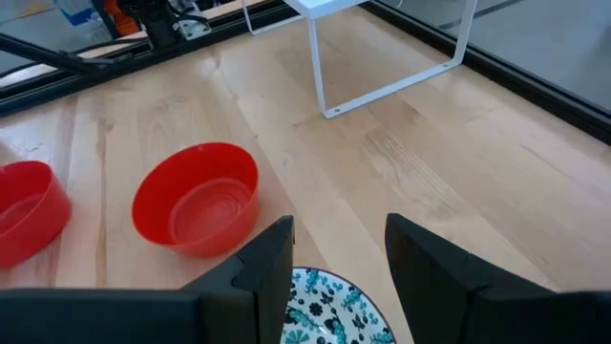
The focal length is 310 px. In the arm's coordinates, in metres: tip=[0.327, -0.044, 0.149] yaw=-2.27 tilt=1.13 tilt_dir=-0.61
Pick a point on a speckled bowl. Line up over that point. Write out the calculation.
Speckled bowl: pixel (334, 316)
Where the gripper would land: (357, 326)
Error right in the picture ≈ -0.015 m
Error up in the picture ≈ 0.011 m
Picture right, in the arm's axes = (cos(yaw), sin(yaw)) = (cos(-2.27), sin(-2.27)) = (-0.644, -0.765)
Picture up, in the arm's axes = (-sin(yaw), cos(yaw)) = (0.765, -0.644)
Move = error right · picture right + error up · picture up = -0.015 · (-0.644, -0.765) + 0.011 · (0.765, -0.644) = (0.018, 0.004) m
Goal = tip + move = (0.327, -0.044) + (0.018, 0.004) = (0.345, -0.040) m
Distance to move = √(0.018² + 0.004²) = 0.018 m
Lined up before the move (within 0.02 m)? 0.018 < 0.02, so yes
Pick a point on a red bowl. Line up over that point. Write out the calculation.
Red bowl: pixel (196, 204)
Where the gripper would land: (357, 326)
Error right in the picture ≈ -0.156 m
Error up in the picture ≈ 0.138 m
Picture right, in the arm's axes = (cos(yaw), sin(yaw)) = (cos(-2.27), sin(-2.27)) = (-0.644, -0.765)
Picture up, in the arm's axes = (-sin(yaw), cos(yaw)) = (0.765, -0.644)
Move = error right · picture right + error up · picture up = -0.156 · (-0.644, -0.765) + 0.138 · (0.765, -0.644) = (0.206, 0.030) m
Goal = tip + move = (0.327, -0.044) + (0.206, 0.030) = (0.533, -0.014) m
Distance to move = √(0.206² + 0.030²) = 0.208 m
Lined up before the move (within 0.02 m)? 0.208 ≥ 0.02, so no
